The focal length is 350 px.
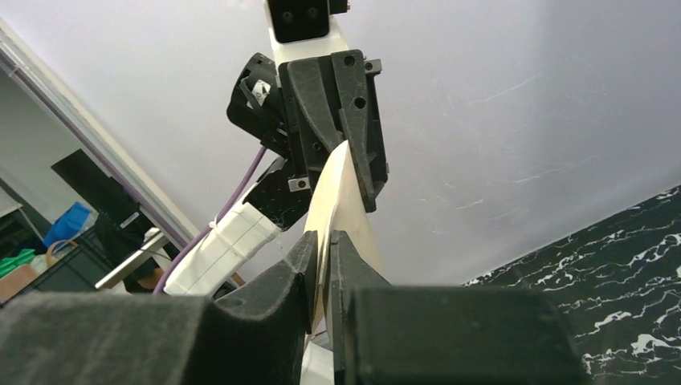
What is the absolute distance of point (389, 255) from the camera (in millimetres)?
800

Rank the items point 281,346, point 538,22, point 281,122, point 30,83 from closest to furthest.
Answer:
point 281,346 < point 281,122 < point 538,22 < point 30,83

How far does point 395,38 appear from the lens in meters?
0.610

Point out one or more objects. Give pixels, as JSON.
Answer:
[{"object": "letter", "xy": [340, 200]}]

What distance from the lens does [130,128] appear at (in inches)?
27.49

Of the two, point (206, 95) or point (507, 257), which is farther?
point (507, 257)

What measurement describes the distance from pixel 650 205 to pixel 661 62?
26.1 centimetres

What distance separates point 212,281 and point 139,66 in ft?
1.543

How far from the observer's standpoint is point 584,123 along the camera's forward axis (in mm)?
664

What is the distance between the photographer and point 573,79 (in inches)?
24.84

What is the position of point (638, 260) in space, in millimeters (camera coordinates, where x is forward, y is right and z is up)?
(587, 506, -110)

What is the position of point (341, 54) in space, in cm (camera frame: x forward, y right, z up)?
(24.1, 0.0, 9.8)

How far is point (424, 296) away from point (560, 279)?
74.0 cm

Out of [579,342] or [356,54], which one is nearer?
[356,54]

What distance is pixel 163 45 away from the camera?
0.631 meters

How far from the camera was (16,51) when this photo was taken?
628 millimetres

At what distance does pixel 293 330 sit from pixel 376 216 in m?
0.692

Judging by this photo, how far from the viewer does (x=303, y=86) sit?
0.776ft
